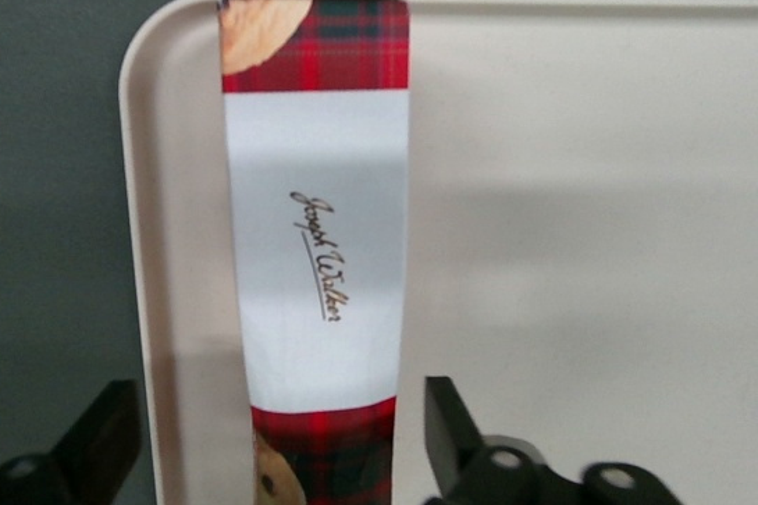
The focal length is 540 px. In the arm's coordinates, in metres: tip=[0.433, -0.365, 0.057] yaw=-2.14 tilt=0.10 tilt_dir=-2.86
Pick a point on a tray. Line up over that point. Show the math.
Tray: pixel (583, 291)
Going straight down, the gripper lands at: (276, 384)
Error right in the picture ≈ 0.127 m
Error up in the picture ≈ 0.004 m
Picture right, in the arm's axes = (cos(yaw), sin(yaw)) = (cos(-2.14), sin(-2.14)) = (-0.539, -0.842)
Picture up, in the arm's axes = (-sin(yaw), cos(yaw)) = (0.842, -0.539)
Move = error right × picture right + error up × picture up = 0.127 × (-0.539, -0.842) + 0.004 × (0.842, -0.539) = (-0.065, -0.109) m
New position = tip + move = (0.433, -0.365) + (-0.065, -0.109) = (0.368, -0.474) m
Distance to move = √((-0.065)² + (-0.109)²) = 0.127 m
Lined up to begin with (within 0.02 m)? 0.127 ≥ 0.02, so no
